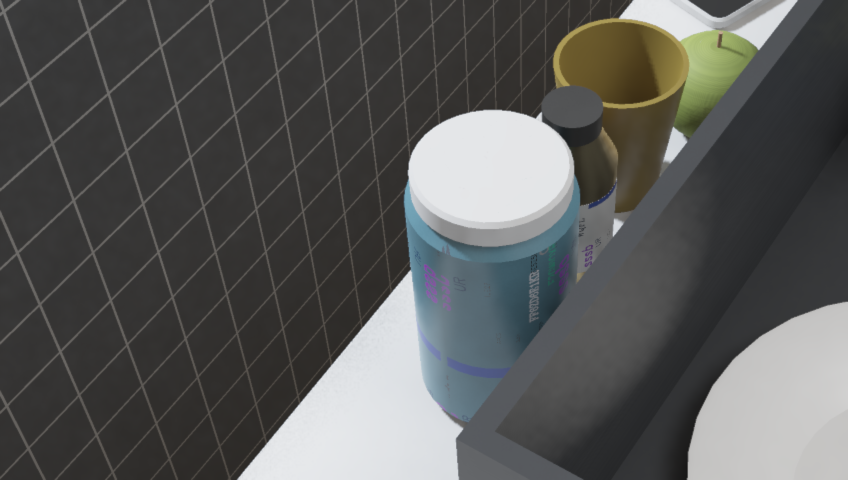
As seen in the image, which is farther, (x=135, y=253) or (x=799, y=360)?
(x=135, y=253)

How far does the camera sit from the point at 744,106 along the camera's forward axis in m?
0.574

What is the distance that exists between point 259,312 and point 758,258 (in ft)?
2.139

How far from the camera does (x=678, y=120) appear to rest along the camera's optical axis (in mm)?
772

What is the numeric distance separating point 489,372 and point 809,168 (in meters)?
0.233

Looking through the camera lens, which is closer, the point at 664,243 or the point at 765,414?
the point at 664,243

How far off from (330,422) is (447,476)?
6.8 cm

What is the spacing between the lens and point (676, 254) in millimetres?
580

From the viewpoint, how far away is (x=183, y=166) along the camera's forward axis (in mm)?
1081

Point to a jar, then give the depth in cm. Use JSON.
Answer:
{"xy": [487, 247], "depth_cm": 57.3}

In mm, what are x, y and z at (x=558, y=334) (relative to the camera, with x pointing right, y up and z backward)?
(50, -35, -498)

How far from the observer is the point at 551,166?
22.85 inches

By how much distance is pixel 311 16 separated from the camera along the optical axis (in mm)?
1158

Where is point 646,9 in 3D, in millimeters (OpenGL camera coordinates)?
(145, 150, -879)

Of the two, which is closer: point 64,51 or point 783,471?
point 783,471

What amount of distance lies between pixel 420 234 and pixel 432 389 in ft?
0.384

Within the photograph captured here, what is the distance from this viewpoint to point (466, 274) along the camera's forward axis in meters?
0.582

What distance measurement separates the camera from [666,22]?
86.9 centimetres
